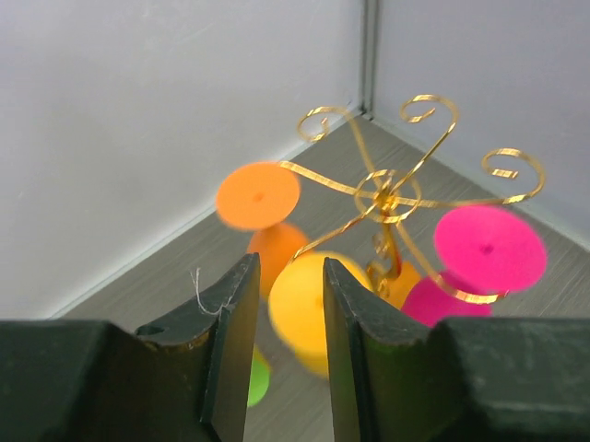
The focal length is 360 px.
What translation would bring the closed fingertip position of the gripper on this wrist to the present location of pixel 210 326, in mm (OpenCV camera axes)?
(-16, 6, -70)

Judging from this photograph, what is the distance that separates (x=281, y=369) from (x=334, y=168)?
426 mm

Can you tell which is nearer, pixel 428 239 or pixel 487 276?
pixel 487 276

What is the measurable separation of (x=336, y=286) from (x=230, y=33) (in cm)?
58.1

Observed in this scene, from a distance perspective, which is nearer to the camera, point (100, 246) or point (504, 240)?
point (504, 240)

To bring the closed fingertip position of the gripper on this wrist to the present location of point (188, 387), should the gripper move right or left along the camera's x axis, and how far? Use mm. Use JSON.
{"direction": "left", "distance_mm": 17}

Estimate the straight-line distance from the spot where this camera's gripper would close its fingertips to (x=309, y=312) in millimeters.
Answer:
121

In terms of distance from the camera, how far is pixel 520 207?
2.214 ft

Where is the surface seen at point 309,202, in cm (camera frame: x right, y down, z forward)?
(2.8, -4.2, 73.8)

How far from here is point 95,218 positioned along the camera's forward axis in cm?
61.5

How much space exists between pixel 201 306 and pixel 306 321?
17.7 cm

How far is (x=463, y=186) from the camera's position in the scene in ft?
2.350

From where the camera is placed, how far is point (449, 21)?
2.042 feet

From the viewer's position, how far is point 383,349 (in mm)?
62

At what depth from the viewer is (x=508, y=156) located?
0.687 metres

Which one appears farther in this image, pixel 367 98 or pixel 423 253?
pixel 367 98

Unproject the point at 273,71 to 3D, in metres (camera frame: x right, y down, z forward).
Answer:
(-0.042, -0.287, 0.680)

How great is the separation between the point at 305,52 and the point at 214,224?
38.5 centimetres

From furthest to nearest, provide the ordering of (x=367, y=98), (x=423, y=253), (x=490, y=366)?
(x=367, y=98)
(x=423, y=253)
(x=490, y=366)

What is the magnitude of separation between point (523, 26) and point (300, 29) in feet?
1.189

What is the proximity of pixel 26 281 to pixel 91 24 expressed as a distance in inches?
16.67

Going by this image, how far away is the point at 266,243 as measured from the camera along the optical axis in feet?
1.200

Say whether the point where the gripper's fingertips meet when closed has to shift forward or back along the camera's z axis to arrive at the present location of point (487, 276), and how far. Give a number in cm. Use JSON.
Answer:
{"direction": "forward", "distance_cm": 9.5}

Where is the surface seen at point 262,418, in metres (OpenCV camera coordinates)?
(-0.048, 0.282, 0.516)

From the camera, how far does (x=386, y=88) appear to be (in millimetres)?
832

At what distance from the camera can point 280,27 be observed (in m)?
0.634

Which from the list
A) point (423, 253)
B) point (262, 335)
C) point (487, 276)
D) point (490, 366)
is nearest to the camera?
point (490, 366)
